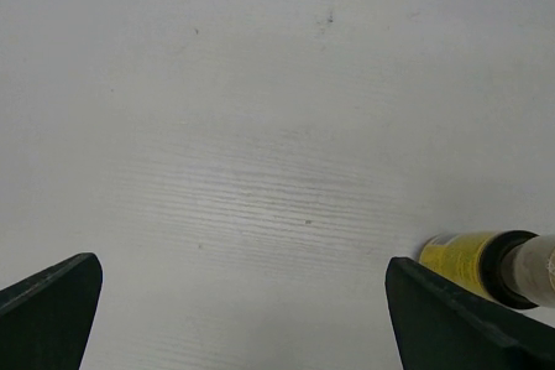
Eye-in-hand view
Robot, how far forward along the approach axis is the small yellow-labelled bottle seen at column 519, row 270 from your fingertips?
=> approximately 21 mm
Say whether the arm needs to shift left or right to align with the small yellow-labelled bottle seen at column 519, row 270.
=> right
